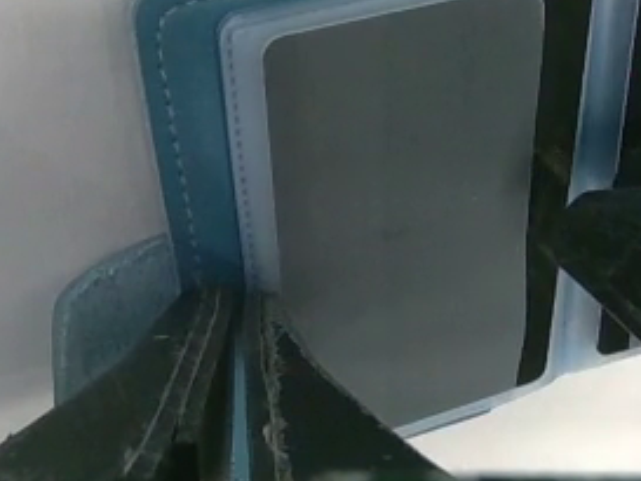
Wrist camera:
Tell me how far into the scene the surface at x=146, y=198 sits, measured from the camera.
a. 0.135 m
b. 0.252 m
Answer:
a
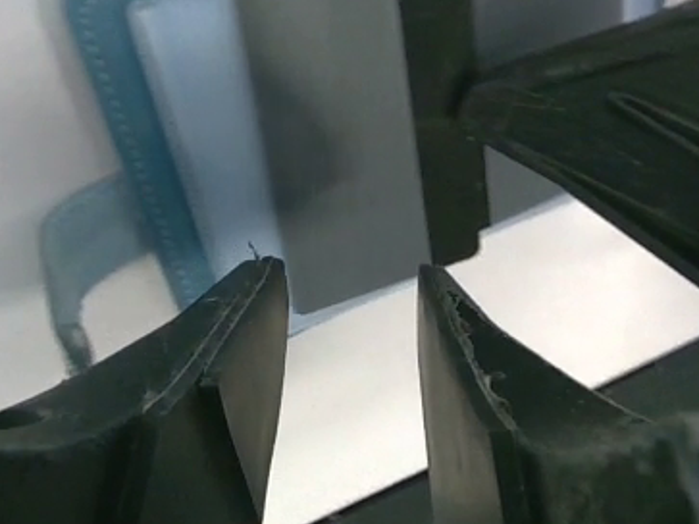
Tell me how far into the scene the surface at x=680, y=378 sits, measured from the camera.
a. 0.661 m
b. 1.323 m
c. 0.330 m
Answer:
c
